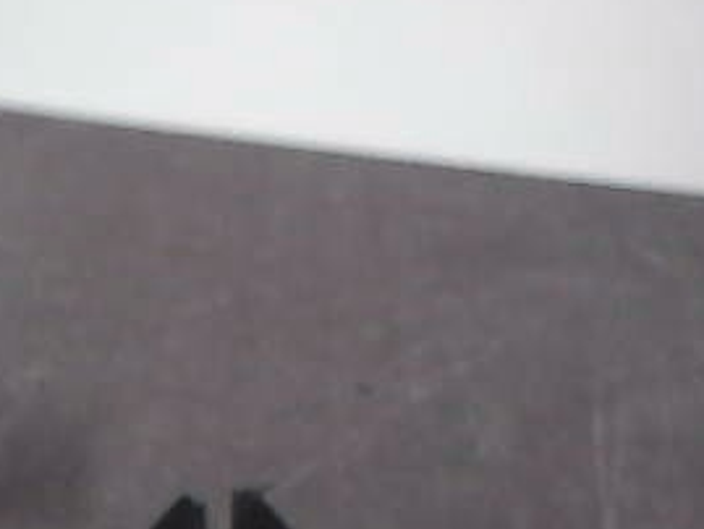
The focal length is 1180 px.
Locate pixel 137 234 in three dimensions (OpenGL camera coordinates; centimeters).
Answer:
(-10.6, 1.5, -57.8)

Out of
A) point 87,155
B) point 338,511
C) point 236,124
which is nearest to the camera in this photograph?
point 338,511

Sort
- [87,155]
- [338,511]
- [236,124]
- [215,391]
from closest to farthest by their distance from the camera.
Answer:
[338,511] < [215,391] < [87,155] < [236,124]

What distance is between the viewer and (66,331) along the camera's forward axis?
477 millimetres

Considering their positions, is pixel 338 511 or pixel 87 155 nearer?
pixel 338 511

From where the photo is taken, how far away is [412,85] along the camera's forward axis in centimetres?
73.6

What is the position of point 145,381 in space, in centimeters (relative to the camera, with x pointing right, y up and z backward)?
(-8.0, -4.6, -45.4)

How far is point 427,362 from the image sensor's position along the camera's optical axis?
510 millimetres

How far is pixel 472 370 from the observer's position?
0.510 meters

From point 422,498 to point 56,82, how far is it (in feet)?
1.361

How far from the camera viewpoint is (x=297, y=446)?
1.417 feet

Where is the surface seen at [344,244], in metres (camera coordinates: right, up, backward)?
(-0.004, 0.010, -0.609)

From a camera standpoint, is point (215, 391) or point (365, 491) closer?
point (365, 491)

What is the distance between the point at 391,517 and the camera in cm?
40.4

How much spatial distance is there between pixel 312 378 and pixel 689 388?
16.8cm

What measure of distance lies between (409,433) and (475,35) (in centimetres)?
34.2

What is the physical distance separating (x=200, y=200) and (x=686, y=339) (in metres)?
0.253

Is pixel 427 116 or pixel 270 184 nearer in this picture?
pixel 270 184

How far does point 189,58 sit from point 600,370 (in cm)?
32.8

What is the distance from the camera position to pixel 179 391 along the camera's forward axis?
451mm

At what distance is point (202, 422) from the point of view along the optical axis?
1.426 ft

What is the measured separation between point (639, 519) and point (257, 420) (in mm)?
139

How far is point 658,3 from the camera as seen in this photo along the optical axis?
72.4 centimetres
